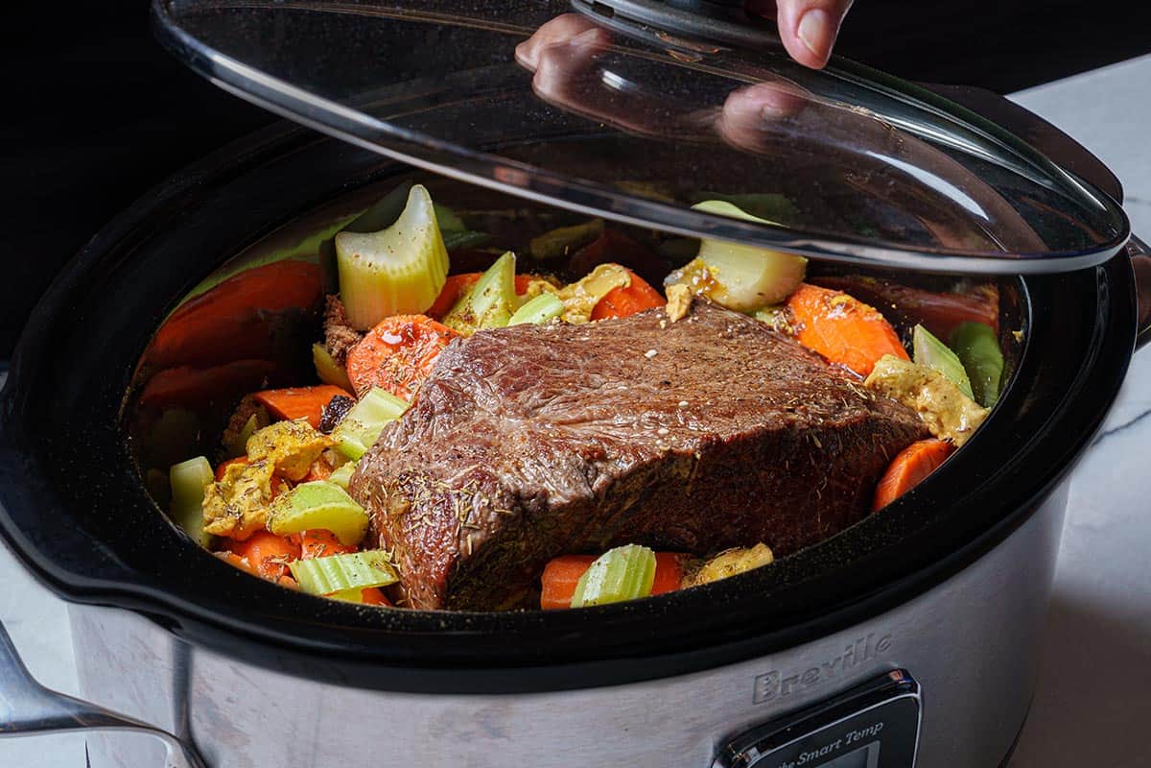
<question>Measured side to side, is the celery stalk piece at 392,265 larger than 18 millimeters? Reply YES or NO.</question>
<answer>YES.</answer>
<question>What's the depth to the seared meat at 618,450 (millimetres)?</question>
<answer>603 millimeters.</answer>
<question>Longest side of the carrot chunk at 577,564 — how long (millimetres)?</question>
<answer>44 millimeters.</answer>
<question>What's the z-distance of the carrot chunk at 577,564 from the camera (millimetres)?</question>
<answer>608 millimeters.</answer>
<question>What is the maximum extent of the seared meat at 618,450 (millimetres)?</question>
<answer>178 millimeters.</answer>
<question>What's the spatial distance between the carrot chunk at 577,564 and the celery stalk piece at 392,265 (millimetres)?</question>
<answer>150 millimeters.</answer>
